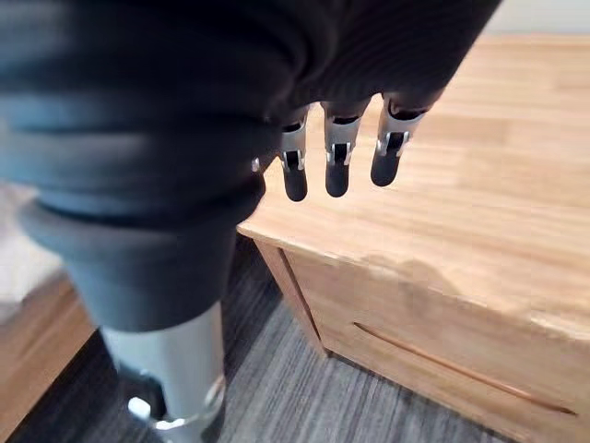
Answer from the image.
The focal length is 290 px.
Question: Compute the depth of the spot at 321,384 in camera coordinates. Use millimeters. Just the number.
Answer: 698

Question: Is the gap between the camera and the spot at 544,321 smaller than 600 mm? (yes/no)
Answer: Yes.

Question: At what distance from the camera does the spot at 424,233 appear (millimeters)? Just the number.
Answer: 300

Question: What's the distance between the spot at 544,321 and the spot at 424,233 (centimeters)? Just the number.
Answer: 11.8

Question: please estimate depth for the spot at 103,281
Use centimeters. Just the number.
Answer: 6.1

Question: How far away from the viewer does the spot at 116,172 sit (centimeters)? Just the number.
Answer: 5.0

